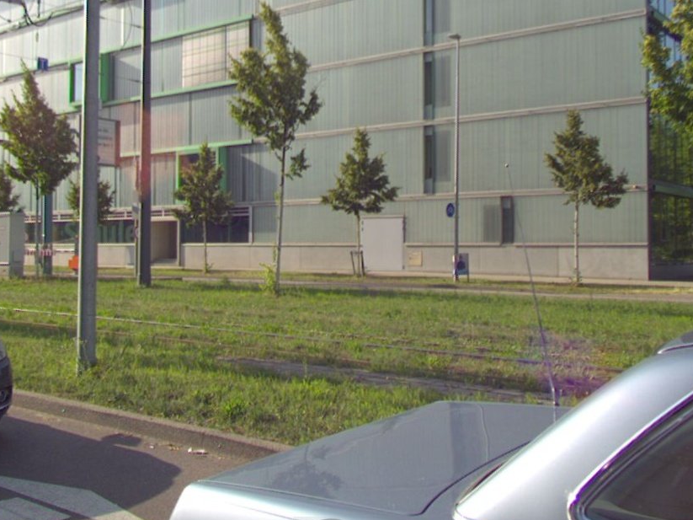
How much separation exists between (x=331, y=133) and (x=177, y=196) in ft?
29.7

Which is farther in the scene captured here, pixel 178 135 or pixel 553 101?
pixel 178 135

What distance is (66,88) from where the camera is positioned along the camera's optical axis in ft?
189

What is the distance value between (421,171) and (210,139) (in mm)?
14816

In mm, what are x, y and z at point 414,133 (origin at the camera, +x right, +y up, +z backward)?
(3363, 6191, -42764)

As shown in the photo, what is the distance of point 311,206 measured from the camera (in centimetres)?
4645

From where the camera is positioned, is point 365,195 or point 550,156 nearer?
point 550,156

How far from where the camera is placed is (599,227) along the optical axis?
37.7 m

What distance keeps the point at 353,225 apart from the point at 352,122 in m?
5.35

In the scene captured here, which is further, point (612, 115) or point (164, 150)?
point (164, 150)

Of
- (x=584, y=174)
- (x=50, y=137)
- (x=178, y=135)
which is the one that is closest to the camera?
(x=50, y=137)

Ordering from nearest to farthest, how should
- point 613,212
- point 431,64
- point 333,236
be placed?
point 613,212
point 431,64
point 333,236

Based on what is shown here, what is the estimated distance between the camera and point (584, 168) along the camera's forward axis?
32.3 meters

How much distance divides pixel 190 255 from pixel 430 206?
16.9 meters

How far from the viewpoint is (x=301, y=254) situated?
46.7m

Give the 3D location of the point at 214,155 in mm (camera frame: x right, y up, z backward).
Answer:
(-7940, 6083, -49562)

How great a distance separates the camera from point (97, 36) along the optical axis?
778 centimetres

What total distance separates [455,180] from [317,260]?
1244 cm

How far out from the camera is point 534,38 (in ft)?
129

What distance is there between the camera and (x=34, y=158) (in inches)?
991

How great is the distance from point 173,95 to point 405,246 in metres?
19.1

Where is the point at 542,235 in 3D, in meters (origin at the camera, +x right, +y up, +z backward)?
(8.71, 1.10, -39.21)

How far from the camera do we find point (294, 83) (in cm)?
1943
